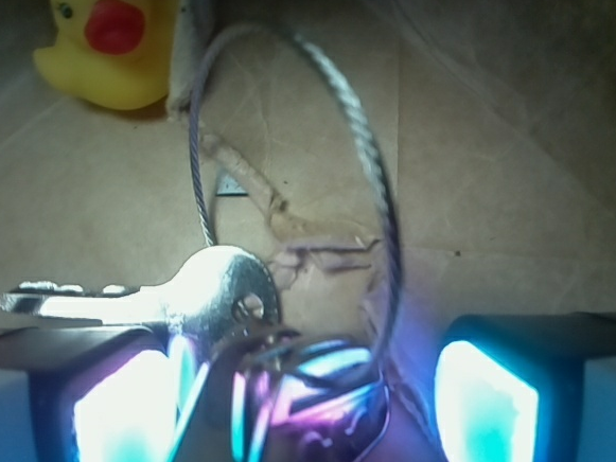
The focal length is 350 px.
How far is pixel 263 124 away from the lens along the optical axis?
0.075 metres

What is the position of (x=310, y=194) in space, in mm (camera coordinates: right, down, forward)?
(0, -8, 73)

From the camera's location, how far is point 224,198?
2.83 inches

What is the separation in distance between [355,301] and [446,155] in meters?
0.037

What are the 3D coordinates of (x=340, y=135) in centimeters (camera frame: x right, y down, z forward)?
(0.7, -2.1, 7.5)

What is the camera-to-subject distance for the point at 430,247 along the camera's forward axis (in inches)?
2.79

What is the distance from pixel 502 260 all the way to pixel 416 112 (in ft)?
0.118

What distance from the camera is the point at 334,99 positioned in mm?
77

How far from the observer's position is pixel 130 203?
0.233 feet

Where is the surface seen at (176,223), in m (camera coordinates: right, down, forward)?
(-0.027, -0.002, 0.071)

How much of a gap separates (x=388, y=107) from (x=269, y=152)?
0.092 ft

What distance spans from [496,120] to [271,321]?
0.065 metres

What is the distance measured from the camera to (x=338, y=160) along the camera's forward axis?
0.244 feet

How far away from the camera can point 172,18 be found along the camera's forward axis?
6.4cm

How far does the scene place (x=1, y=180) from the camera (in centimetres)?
7.1

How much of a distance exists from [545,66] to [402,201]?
0.044 meters

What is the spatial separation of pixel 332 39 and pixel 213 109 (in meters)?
0.032

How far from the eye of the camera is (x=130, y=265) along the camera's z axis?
2.68 inches
